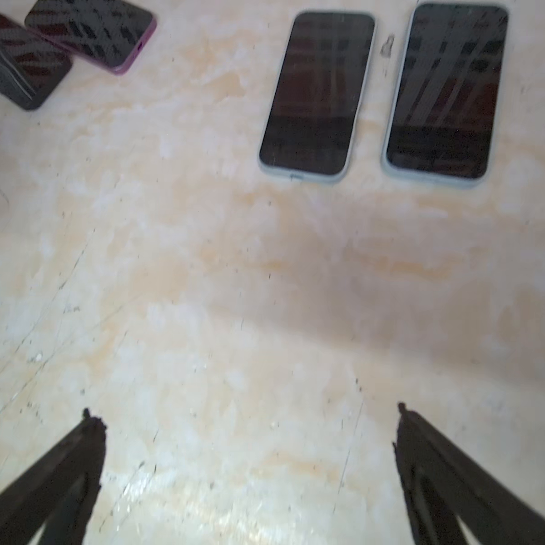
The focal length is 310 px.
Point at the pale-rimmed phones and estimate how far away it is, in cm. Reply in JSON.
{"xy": [318, 94], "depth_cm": 25.6}
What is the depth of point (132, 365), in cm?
24.0
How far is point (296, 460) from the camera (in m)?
0.207
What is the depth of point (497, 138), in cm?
23.2
